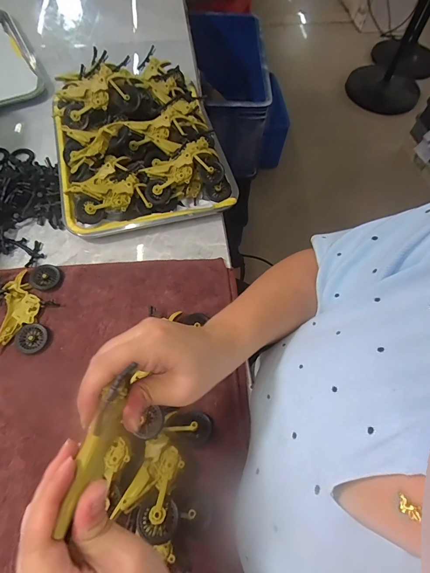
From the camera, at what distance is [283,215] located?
186.1cm

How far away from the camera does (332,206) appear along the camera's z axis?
183.6cm

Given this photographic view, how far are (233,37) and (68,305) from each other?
99.1 cm

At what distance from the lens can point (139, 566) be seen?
0.187 meters

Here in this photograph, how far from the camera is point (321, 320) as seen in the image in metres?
0.308

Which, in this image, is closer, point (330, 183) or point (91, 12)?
point (91, 12)

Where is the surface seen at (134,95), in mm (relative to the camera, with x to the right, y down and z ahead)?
(-124, -295, 514)

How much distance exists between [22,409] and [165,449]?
16.8 centimetres

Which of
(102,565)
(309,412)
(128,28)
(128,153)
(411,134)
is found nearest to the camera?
(102,565)

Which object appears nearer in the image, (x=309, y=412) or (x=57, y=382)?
(x=309, y=412)

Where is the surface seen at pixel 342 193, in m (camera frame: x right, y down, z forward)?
(0.687, -0.501, 1.785)

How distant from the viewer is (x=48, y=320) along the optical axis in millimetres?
416

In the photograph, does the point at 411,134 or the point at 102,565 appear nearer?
the point at 102,565

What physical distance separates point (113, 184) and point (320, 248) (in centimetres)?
30.7

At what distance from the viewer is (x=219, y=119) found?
0.832 meters

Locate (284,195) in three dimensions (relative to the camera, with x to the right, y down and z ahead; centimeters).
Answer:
(37.8, -49.5, 180.4)

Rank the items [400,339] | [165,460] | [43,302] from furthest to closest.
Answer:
[43,302] > [165,460] > [400,339]

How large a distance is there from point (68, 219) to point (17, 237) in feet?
0.270

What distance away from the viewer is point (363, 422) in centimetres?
22.3

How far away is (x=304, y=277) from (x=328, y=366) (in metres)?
0.120

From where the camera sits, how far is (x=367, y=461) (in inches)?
8.30

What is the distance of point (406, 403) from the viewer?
205mm

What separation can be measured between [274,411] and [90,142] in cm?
47.0
